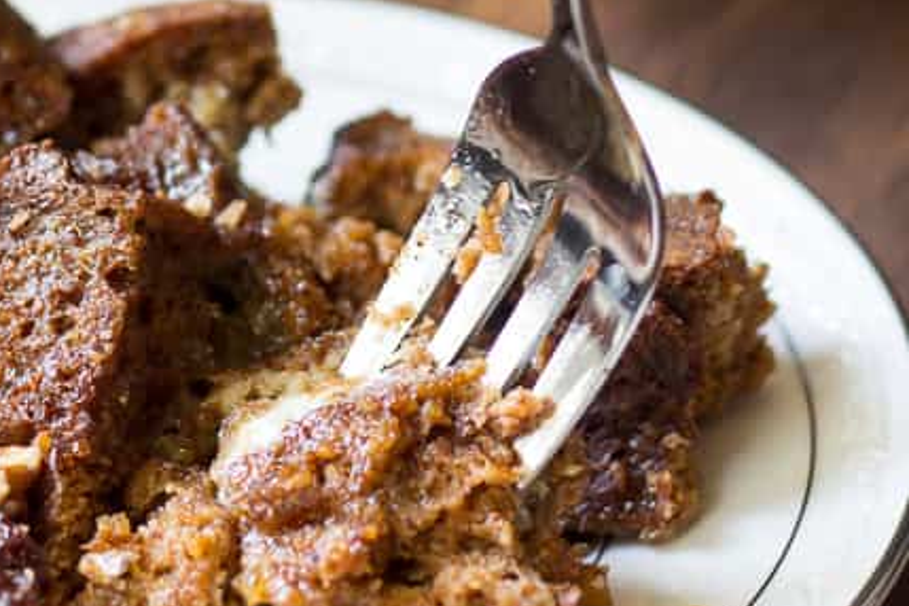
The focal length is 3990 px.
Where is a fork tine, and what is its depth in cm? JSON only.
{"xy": [424, 261], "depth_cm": 48.2}
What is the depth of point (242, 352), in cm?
48.8
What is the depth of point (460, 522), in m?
0.448
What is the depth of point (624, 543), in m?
0.465
